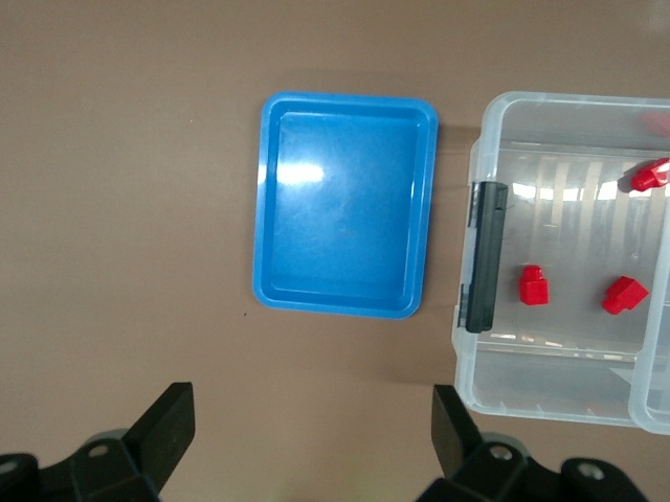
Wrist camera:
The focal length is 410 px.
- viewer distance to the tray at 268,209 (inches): 25
